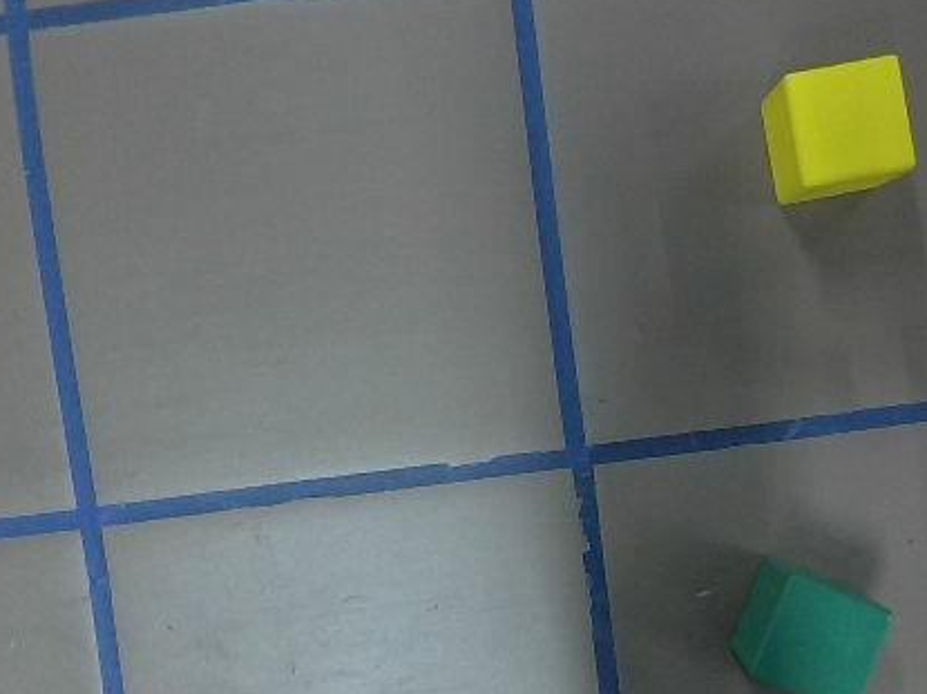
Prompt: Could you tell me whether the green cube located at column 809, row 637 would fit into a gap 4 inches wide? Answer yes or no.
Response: yes

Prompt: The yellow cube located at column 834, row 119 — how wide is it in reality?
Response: 2.5 inches

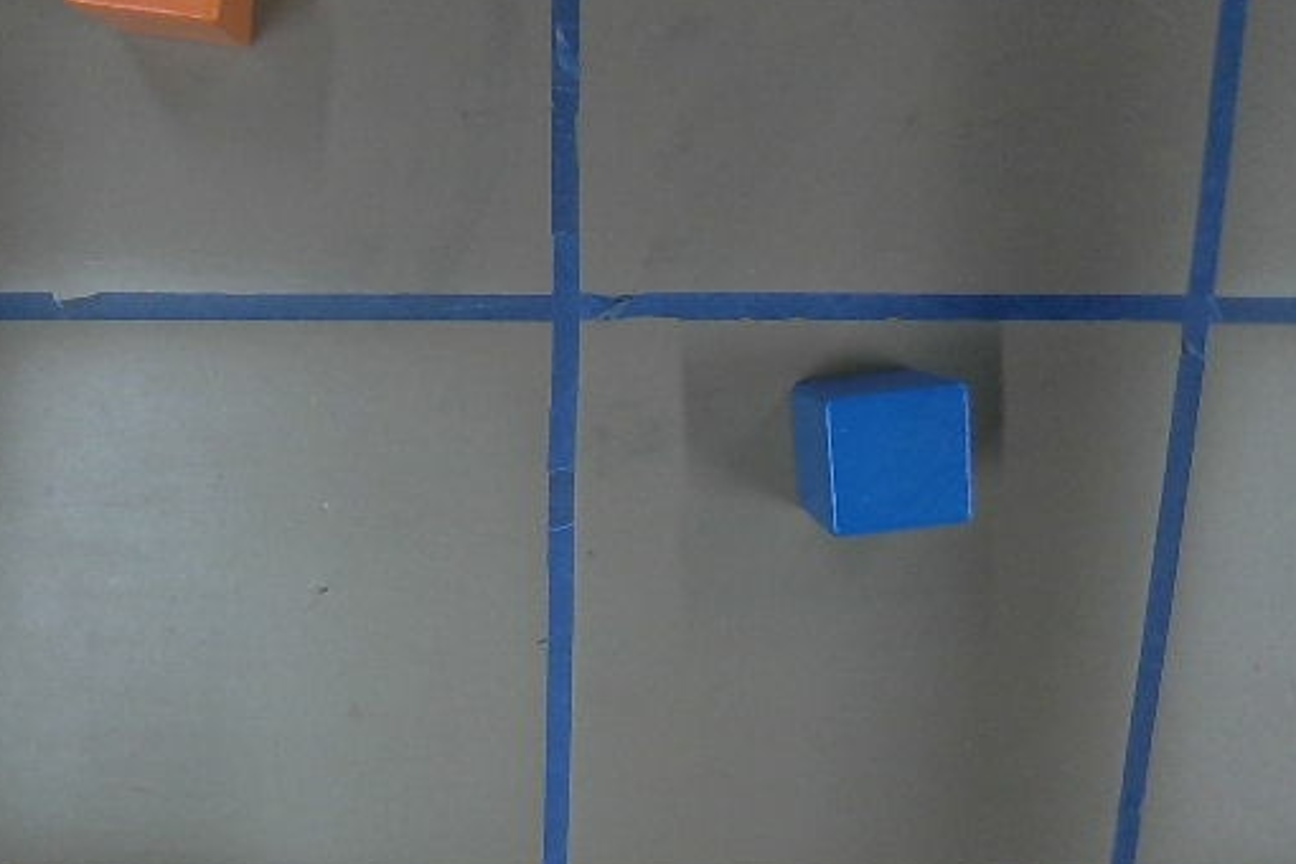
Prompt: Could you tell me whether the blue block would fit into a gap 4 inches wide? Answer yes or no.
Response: yes

